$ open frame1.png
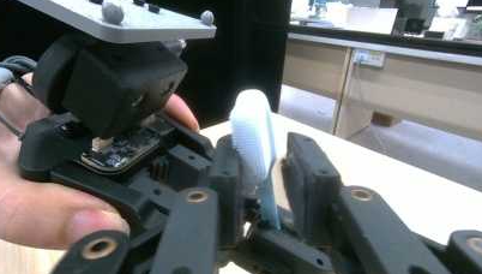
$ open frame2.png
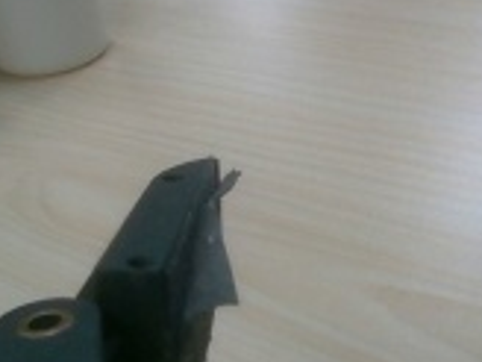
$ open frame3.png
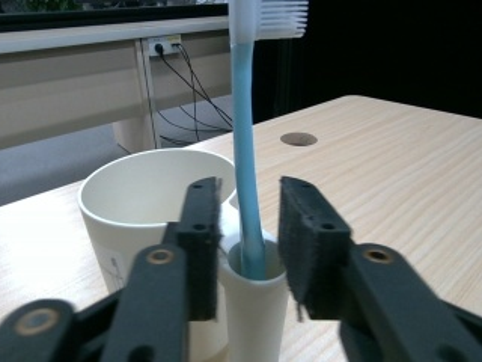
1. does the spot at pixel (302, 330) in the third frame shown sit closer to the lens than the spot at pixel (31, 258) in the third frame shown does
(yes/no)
yes
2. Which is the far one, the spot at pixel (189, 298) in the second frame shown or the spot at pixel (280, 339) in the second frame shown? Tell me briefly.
The spot at pixel (280, 339) in the second frame shown is further.
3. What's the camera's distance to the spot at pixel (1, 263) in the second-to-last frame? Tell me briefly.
I'd say 25 cm.
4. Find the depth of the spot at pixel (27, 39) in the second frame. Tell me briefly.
35 cm from the camera.
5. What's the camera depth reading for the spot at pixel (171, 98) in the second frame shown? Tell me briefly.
34 cm from the camera.
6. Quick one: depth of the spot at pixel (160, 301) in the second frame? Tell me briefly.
About 7 cm from the camera.
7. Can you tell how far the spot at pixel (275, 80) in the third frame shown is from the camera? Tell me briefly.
About 139 cm from the camera.
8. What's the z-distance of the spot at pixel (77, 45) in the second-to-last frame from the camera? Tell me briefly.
Roughly 37 cm.
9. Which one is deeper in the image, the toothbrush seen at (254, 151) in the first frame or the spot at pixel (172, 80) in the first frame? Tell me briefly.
The spot at pixel (172, 80) in the first frame, by depth.
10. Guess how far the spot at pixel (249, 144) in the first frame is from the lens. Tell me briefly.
I'd say 8 cm.
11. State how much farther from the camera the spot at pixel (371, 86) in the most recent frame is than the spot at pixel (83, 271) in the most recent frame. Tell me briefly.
That's about 85 cm.
